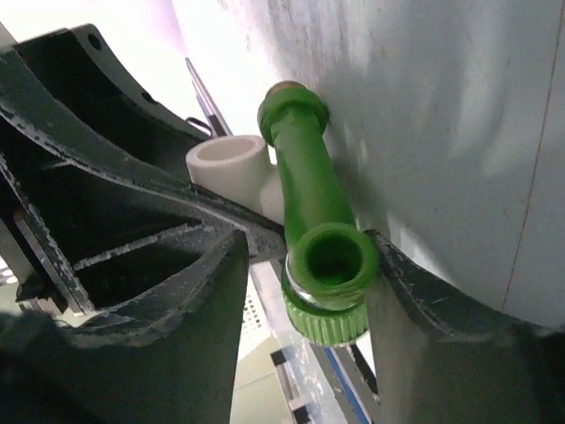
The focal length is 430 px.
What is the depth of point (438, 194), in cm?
11.6
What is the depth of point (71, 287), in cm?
16.0
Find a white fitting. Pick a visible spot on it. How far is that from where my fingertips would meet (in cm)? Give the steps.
Where the fingertips would meet: pixel (302, 237), depth ≈ 14.9 cm
White fitting: pixel (231, 169), depth ≈ 16.2 cm
Forward = object depth − fingertip depth = 16.2 − 14.9 = 1.3 cm
Right of the fingertips ≈ -2.7 cm
Down from the fingertips ≈ -2.4 cm
Total distance = √(forward² + right² + down²) = √(1.3² + (-2.7)² + (-2.4)²) = 3.8 cm
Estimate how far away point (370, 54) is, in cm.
12.6
